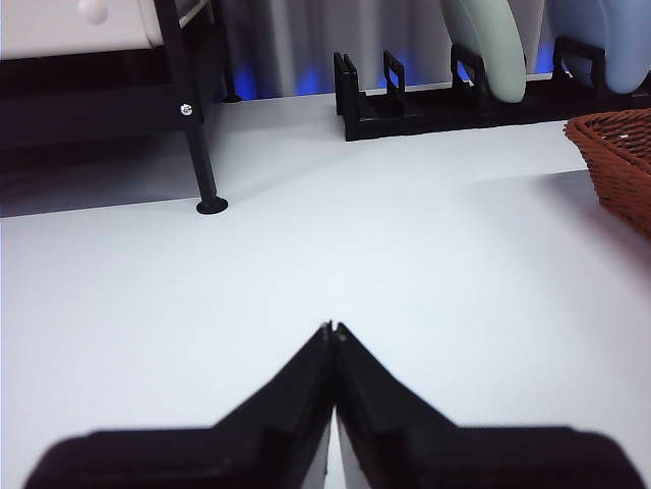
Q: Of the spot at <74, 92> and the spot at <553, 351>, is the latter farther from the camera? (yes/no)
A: No.
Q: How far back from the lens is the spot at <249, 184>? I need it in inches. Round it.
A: 18 inches.
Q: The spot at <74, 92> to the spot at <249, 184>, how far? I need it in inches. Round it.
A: 7 inches.
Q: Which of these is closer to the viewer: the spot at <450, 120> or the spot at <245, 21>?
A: The spot at <450, 120>.
